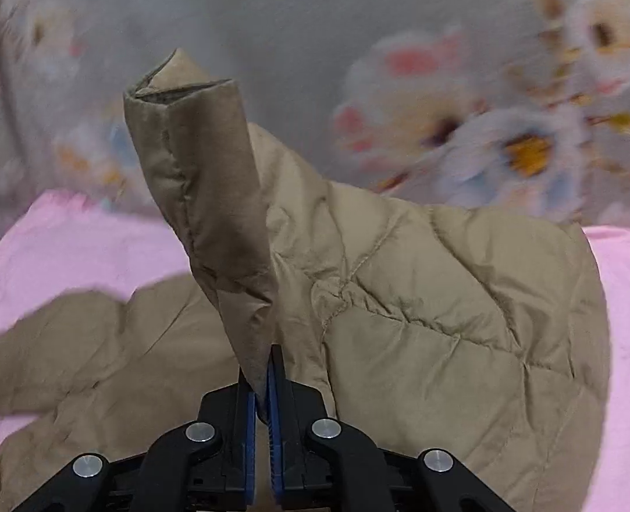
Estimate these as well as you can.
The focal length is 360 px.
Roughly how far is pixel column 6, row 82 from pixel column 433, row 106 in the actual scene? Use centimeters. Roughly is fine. 64 centimetres
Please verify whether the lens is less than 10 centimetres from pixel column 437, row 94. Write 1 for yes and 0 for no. 0
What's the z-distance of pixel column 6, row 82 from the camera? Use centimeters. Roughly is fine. 38 centimetres
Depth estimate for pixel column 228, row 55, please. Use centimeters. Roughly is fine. 34 centimetres
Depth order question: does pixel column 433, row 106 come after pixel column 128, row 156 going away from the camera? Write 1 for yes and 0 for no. 0
